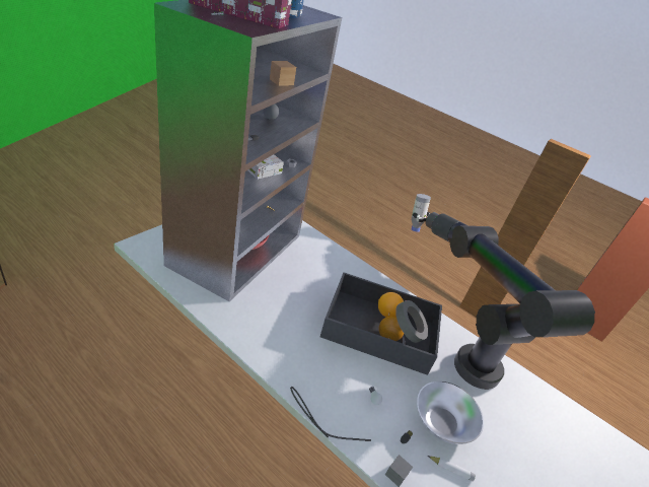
please estimate depth for the block at 399,471
(in centimeters)
92.0 centimetres
Compare the depth of the point at 300,222 and the point at 291,376. Which is farther?
the point at 300,222
how far the point at 141,286 from the point at 185,264
(in centimeters)
128.4 centimetres
Please determine how far apart the block at 399,471 and the marker at 453,468 are. (in centimeters)
13.8 centimetres
Can you tell how far the bowl at 449,413 is from the camera? (in centimeters)
109.0 centimetres
